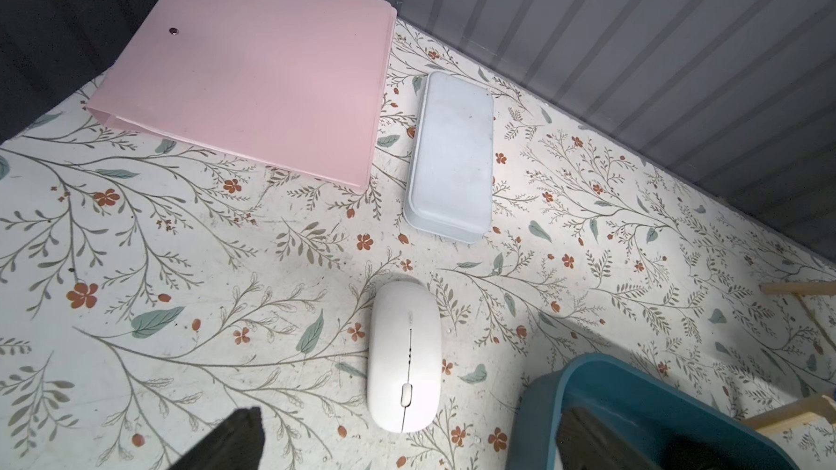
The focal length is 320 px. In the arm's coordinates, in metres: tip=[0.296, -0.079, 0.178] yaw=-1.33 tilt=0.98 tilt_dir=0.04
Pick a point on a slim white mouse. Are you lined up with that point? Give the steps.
Slim white mouse: pixel (403, 358)
Going straight down, the gripper lands at: (343, 422)
Offset right in the image: about 0.039 m
Offset up in the image: about 0.040 m
Image right, in the arm's axes = (cos(yaw), sin(yaw)) = (cos(-1.33), sin(-1.33)) = (0.238, -0.971)
Image up, in the arm's axes = (-sin(yaw), cos(yaw)) = (0.971, 0.238)
Move = offset right * image right + offset up * image up = 0.039 * (0.238, -0.971) + 0.040 * (0.971, 0.238) = (0.048, -0.028) m
Goal = tip + move = (0.296, -0.079) + (0.048, -0.028) = (0.344, -0.107) m
Distance to move = sqrt(0.048^2 + (-0.028)^2) = 0.056 m
Lined up (within 0.02 m)? 0.056 >= 0.02, so no
